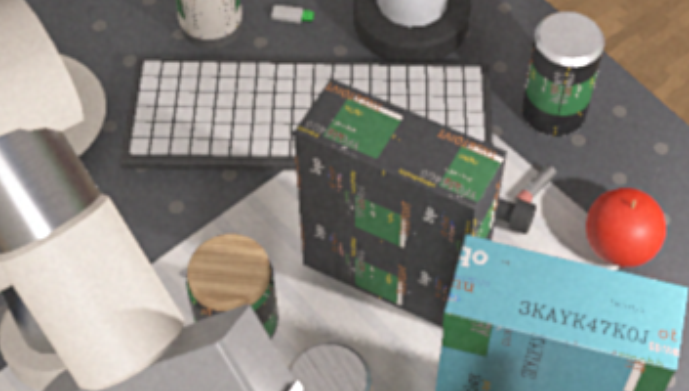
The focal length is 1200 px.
quick check: the spot at pixel (217, 143) or the jar at (233, 280) closer to cam?
Answer:
jar at (233, 280)
Please compare the spot at pixel (629, 24) and the can at (563, 73) and say which is nearer to the camera.
Answer:
can at (563, 73)
Under 95 cm from the camera, the spot at pixel (684, 137)?
Answer:
No.
From the camera, how far is the spot at pixel (520, 112), in cm? No need to be exact.
Answer:
121
Can you tell how far the spot at pixel (508, 227) is from the camera, in cm? No need to be exact.
Answer:
112
distance camera the spot at pixel (572, 59)
In cm, please. No need to be exact.
Answer:
109
What is the distance between the camera and the spot at pixel (207, 67), in cm? No need to be exact.
Answer:
123
